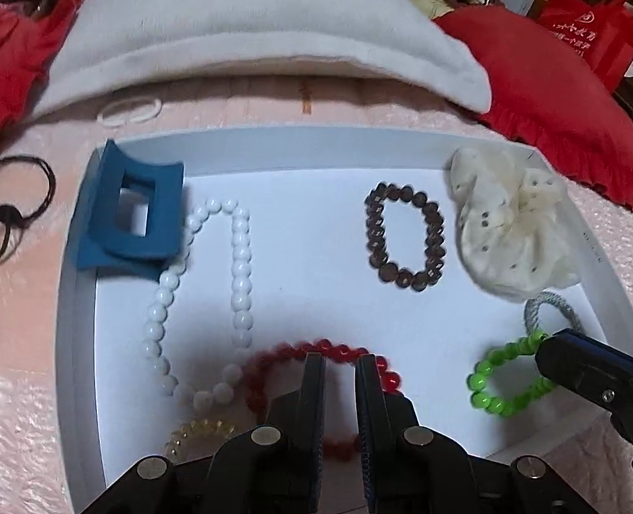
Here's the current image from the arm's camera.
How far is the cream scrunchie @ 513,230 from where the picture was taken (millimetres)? Roughly 208 millimetres.
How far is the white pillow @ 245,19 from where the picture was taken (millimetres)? Roughly 232 millimetres.
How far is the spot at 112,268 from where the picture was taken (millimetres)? Roughly 176 millimetres.
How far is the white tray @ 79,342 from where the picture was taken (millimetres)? Roughly 139 millimetres.
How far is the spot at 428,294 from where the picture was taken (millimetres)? Roughly 203 millimetres.
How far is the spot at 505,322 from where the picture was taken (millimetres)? Roughly 202 millimetres.
